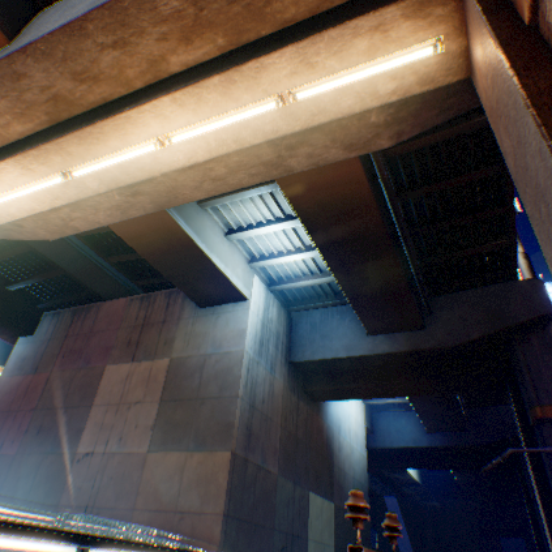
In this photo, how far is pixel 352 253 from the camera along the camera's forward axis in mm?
12421

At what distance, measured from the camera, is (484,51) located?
4.44 m

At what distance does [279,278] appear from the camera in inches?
664

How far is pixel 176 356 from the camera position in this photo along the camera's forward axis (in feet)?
50.1

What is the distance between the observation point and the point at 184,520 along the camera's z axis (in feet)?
39.9

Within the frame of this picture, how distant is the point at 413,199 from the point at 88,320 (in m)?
14.3

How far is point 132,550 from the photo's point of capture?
652cm

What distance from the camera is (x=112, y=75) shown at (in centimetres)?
706

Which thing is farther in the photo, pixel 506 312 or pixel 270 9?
pixel 506 312

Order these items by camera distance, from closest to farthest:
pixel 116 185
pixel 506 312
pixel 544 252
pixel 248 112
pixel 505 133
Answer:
pixel 544 252, pixel 505 133, pixel 248 112, pixel 116 185, pixel 506 312

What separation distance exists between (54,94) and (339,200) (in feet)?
22.2

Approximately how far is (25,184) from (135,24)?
14.9ft

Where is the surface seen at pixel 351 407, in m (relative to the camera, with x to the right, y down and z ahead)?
(4.22, 7.17, 24.67)

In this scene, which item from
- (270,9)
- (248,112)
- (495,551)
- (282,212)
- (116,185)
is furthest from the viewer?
(495,551)

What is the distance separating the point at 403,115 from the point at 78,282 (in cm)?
1562

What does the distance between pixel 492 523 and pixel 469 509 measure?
6581 mm

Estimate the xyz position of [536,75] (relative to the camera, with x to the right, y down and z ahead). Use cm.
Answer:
(231, -179, 352)

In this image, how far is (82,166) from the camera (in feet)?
26.7

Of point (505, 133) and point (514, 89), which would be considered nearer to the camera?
point (514, 89)

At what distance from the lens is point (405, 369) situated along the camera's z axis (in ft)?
55.5

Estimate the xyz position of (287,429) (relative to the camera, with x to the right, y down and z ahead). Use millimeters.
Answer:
(418, 5547, 16354)

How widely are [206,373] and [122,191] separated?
714 cm

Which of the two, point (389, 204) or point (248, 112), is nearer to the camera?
point (248, 112)
